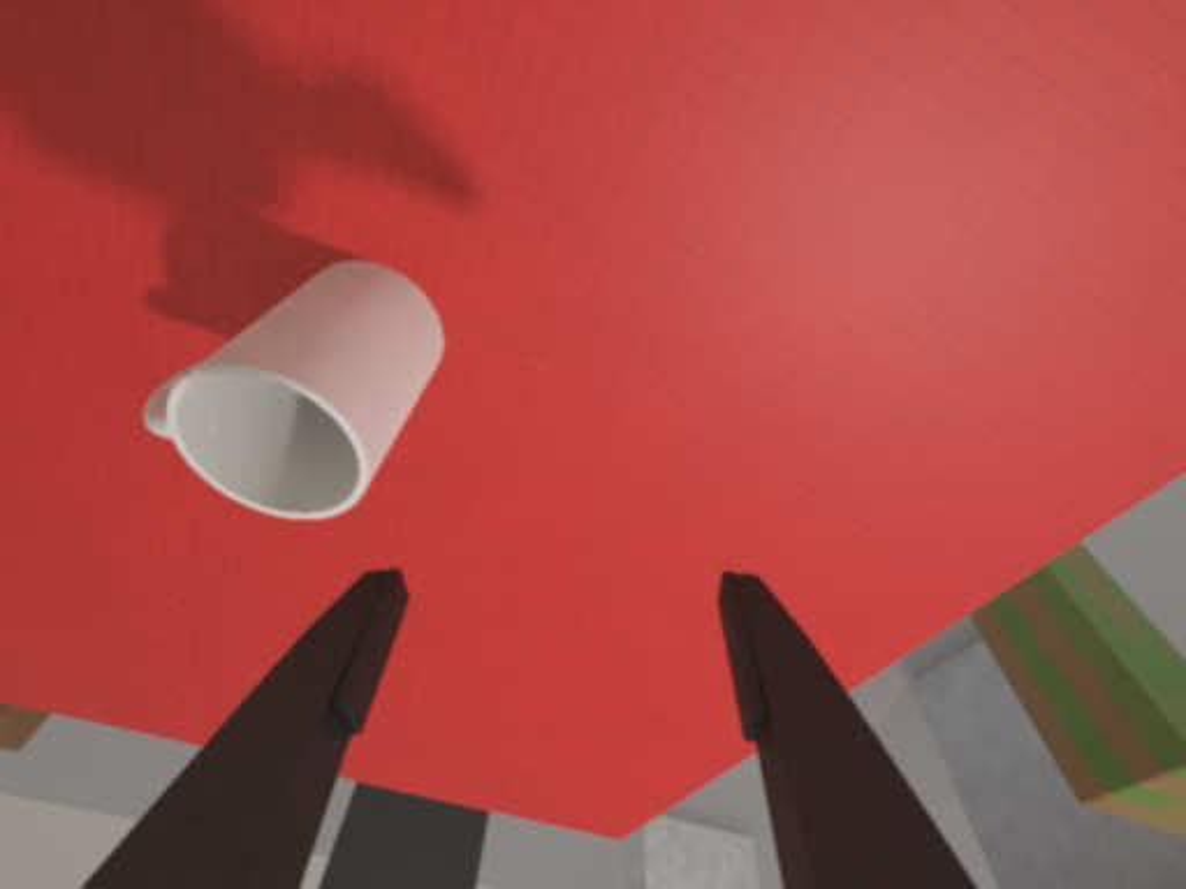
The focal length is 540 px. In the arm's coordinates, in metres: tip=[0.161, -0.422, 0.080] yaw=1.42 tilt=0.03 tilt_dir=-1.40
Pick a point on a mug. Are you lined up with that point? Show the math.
Mug: at (332, 357)
Going straight down, the gripper lands at: (596, 291)
Error right in the picture ≈ -0.088 m
Error up in the picture ≈ 0.006 m (as if seen from straight overhead; perspective puts the point's pixel below the landing spot)
Picture right, in the arm's axes = (cos(yaw), sin(yaw)) = (cos(1.42), sin(1.42)) = (0.150, 0.989)
Picture up, in the arm's axes = (-sin(yaw), cos(yaw)) = (-0.989, 0.150)
Move = error right × picture right + error up × picture up = -0.088 × (0.150, 0.989) + 0.006 × (-0.989, 0.150) = (-0.019, -0.086) m
Target = tip + move = (0.161, -0.422) + (-0.019, -0.086) = (0.142, -0.508) m
Length of the move = √((-0.019)² + (-0.086)²) = 0.088 m
Lined up (within 0.02 m)? 0.088 ≥ 0.02, so no
